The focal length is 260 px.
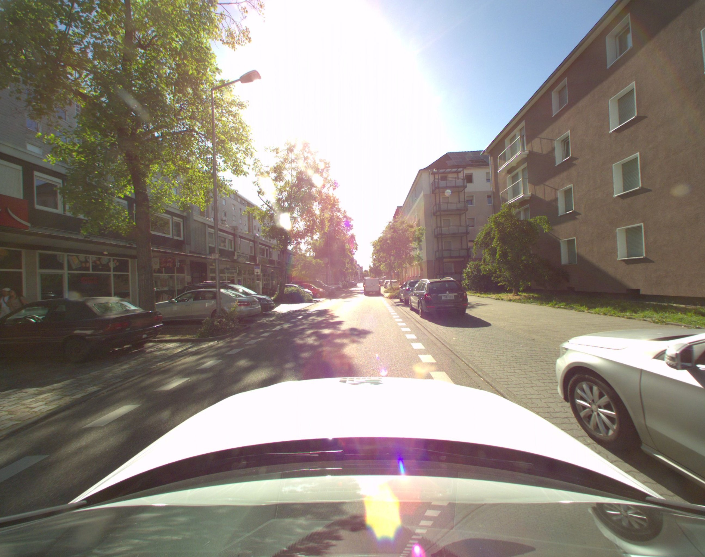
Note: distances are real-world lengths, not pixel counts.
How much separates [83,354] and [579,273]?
1928 centimetres

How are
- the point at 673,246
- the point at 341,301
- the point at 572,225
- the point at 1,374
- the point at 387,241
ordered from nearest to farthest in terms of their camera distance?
1. the point at 1,374
2. the point at 673,246
3. the point at 572,225
4. the point at 341,301
5. the point at 387,241

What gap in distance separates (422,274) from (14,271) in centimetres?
3441

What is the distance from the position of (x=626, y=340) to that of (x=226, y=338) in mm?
8793

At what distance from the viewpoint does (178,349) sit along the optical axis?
275 inches

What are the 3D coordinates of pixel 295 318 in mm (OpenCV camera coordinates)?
(-2914, 1892, 12336)

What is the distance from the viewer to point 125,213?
771cm

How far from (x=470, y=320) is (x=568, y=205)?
11.0 m

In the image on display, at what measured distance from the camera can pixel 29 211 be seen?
9196mm

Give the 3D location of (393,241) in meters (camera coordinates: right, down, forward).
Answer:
(3.01, -2.93, 22.23)

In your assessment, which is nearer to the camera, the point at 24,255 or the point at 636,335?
the point at 636,335

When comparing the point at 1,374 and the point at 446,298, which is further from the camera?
the point at 446,298

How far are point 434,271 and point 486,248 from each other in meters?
15.5

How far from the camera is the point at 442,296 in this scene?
379 inches

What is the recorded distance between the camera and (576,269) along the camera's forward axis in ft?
45.3

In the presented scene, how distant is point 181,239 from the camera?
19683 mm

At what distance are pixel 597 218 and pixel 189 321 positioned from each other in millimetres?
18788

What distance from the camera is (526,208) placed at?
725 inches

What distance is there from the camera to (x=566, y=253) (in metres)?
14.7

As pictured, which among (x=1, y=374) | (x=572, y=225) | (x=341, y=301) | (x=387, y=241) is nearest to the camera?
(x=1, y=374)

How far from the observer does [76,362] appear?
5721 mm

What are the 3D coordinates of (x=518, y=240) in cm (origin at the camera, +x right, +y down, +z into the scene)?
(867, -196, 1424)

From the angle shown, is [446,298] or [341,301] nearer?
[446,298]
